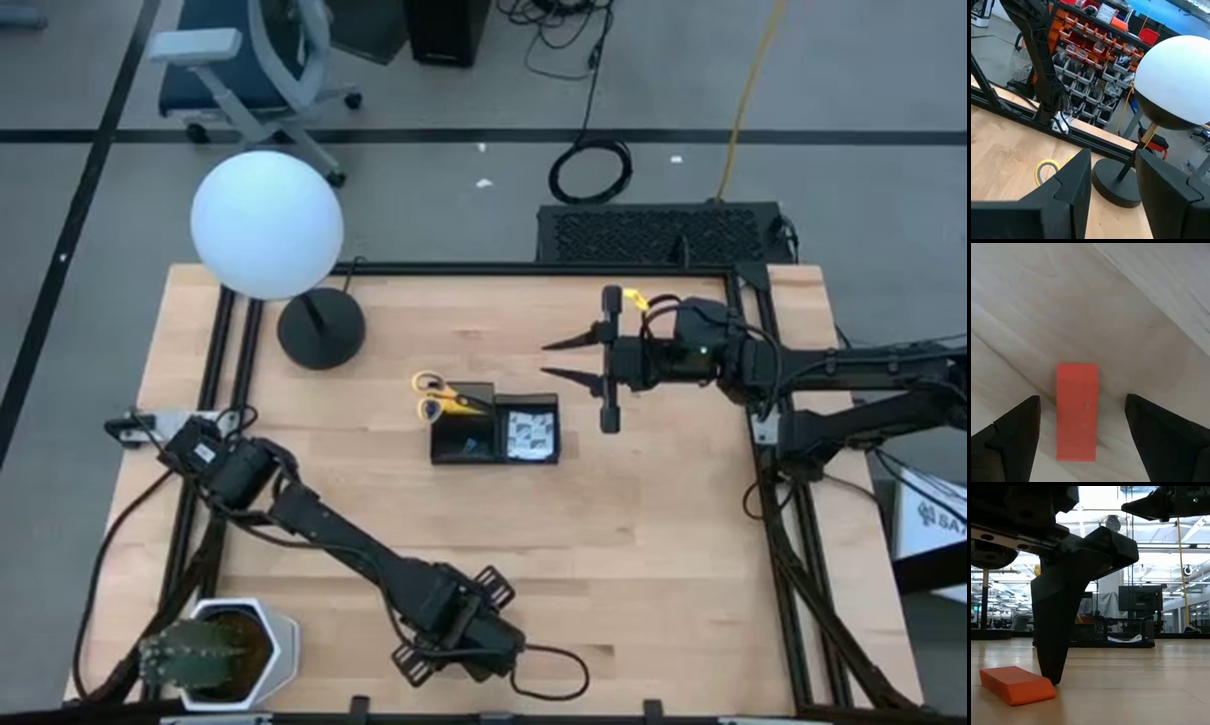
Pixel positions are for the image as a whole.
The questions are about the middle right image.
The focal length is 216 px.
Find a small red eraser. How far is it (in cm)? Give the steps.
Position in the image: (1076, 411)
Edge pixels: (1077, 461), (1078, 363)
Size in the image = √((1078 - 1077)² + (461 - 363)²) = 98 px
Physical size ≈ 4.3 cm
Depth = focal length × physical size / size in the image = 216 × 4.3 / 98 = 9.5 cm
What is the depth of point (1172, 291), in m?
0.08
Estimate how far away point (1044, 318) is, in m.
0.08
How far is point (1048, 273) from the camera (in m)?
0.08
